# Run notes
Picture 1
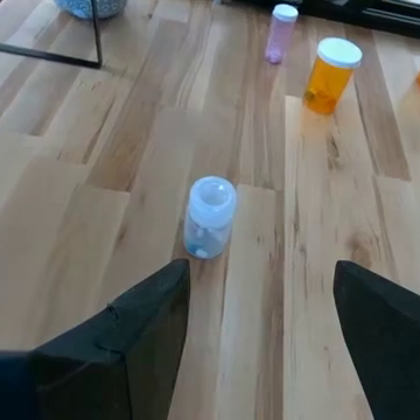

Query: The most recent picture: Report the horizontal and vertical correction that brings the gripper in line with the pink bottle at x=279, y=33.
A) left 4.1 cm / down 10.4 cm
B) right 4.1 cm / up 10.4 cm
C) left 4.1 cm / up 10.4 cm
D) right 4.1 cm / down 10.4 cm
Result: B
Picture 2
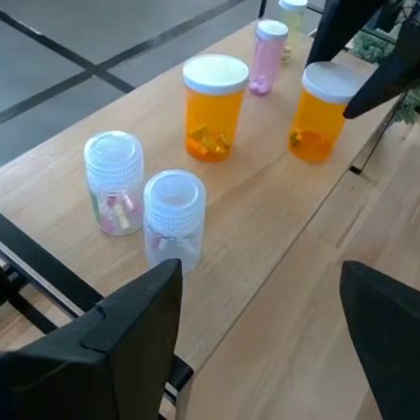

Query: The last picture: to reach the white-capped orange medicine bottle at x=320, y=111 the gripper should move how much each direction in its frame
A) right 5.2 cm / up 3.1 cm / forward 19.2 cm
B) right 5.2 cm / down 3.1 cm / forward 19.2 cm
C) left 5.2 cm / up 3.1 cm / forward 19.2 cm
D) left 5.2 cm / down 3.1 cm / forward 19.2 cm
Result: A
